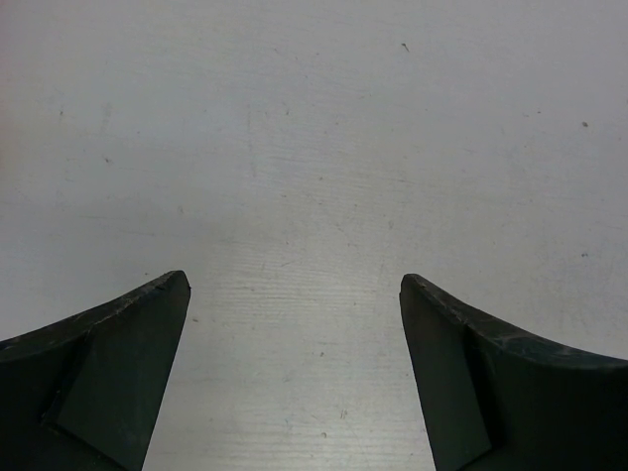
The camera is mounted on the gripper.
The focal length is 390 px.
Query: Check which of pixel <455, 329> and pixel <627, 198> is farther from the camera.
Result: pixel <627, 198>
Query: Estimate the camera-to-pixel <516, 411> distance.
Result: 6.8 centimeters
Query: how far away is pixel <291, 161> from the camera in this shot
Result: 31.7 centimeters
